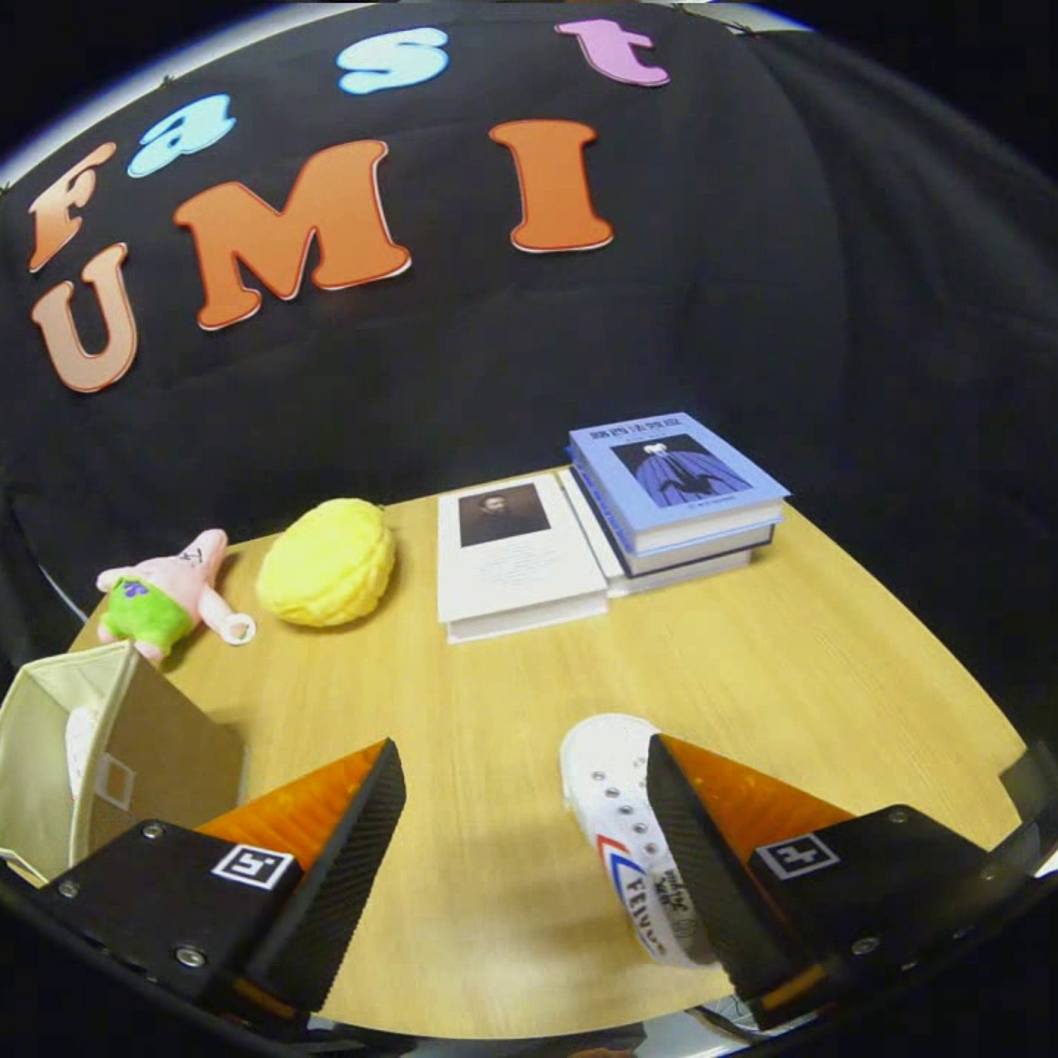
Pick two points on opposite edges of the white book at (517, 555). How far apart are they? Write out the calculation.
Real span ≈ 17.0 cm
Opposite edges: (438, 571), (587, 541)
Span in the image = √((587 - 438)² + (571 - 541)²) = 152 px
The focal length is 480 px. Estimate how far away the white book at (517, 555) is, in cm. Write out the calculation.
Depth = focal length · real span / span in the image = 480 · 17.0 / 152 = 53.7 cm
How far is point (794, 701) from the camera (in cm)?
32.4
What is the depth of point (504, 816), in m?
0.297
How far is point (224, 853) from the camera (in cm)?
6.2
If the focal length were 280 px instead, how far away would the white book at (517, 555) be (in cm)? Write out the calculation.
Depth = focal length · real span / span in the image = 280 · 17.0 / 152 = 31.3 cm
